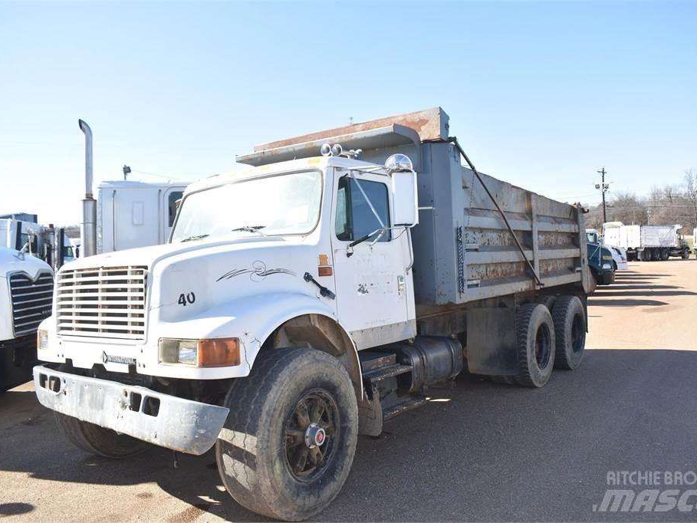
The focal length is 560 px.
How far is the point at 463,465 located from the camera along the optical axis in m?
4.44

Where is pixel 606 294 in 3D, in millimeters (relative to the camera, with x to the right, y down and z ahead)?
(9743, 1226, 20744)

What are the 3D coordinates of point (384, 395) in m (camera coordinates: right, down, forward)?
(0.31, 1.16, 4.81)

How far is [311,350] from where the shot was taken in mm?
3691

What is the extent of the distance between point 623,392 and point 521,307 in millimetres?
1578

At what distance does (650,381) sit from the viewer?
708 cm

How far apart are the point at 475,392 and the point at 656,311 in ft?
33.8

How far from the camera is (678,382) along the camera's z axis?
22.9 ft

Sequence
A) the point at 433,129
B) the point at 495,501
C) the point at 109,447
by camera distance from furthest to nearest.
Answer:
the point at 433,129, the point at 109,447, the point at 495,501

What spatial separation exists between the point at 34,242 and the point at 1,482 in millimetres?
6733

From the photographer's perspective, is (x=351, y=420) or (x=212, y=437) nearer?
(x=212, y=437)

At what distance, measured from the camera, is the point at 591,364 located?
8.53 m

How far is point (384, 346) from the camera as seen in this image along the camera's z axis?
5225mm

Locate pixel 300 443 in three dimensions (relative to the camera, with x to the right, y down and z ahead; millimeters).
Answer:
(-313, 1182, 3615)

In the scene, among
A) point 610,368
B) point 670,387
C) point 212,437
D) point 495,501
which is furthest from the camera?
point 610,368

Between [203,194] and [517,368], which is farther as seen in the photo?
[517,368]

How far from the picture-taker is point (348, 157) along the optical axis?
4.81 metres

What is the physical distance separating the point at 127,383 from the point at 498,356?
4.53 m

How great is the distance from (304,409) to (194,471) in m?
1.36

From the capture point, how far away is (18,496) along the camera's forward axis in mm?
4002

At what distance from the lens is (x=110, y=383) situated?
3.49 m

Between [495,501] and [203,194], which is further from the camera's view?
[203,194]

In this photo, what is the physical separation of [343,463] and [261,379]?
94 cm
